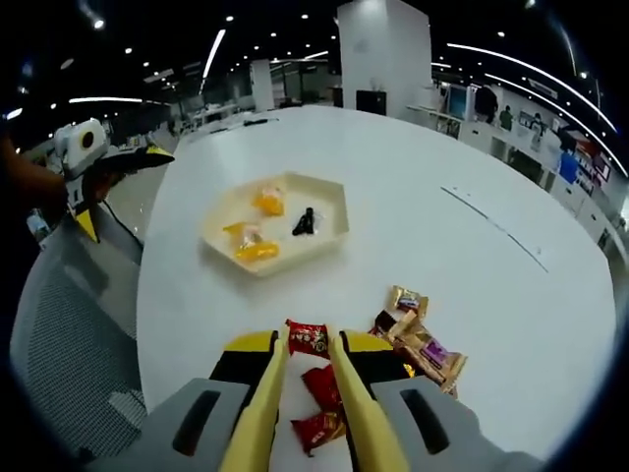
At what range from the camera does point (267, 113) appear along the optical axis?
135.4 centimetres

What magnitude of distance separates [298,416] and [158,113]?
6.880m

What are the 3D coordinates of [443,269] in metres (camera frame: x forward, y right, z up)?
(0.219, 0.165, -0.036)

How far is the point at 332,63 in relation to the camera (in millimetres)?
2500

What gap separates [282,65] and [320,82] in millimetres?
1255

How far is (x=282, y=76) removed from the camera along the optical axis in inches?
179.65

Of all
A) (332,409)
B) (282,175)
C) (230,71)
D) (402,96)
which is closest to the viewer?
(332,409)

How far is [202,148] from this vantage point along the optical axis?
0.752 metres

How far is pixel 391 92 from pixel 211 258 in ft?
9.586

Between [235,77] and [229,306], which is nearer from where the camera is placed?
[229,306]

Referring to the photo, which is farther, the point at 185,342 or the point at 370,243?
the point at 370,243

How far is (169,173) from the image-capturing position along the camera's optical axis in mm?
577

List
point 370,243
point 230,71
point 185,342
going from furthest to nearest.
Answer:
point 230,71
point 370,243
point 185,342

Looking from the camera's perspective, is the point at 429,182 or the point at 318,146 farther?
the point at 318,146

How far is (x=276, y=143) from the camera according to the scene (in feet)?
2.106

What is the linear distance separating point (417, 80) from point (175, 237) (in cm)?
323.0

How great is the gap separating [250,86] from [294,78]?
1.297m

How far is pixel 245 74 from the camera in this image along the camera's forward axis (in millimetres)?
4318

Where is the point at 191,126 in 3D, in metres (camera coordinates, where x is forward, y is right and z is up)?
(4.532, -3.389, 3.250)

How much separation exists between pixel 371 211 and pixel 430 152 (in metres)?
0.427

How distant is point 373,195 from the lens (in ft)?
1.153

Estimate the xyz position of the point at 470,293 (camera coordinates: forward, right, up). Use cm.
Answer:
(18.8, 18.9, -6.2)

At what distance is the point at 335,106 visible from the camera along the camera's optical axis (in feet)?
9.988
